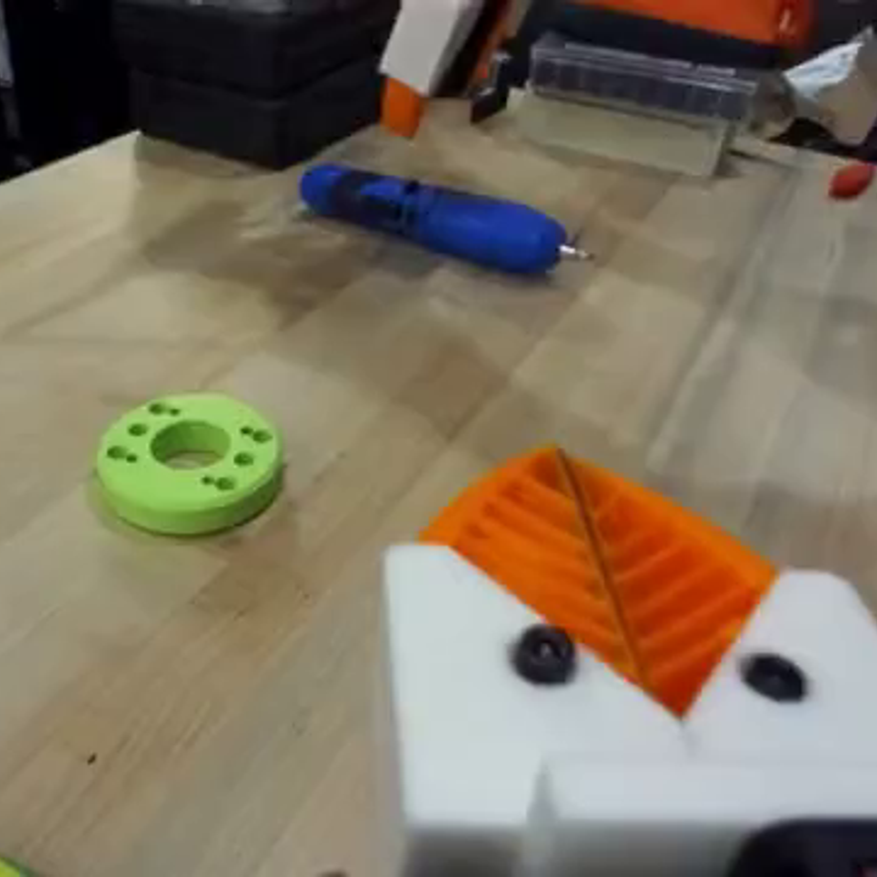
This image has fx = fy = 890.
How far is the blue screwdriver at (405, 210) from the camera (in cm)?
67.0
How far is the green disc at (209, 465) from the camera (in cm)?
41.7
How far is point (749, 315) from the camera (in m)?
0.604
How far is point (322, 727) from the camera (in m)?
0.333
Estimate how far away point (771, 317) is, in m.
0.602
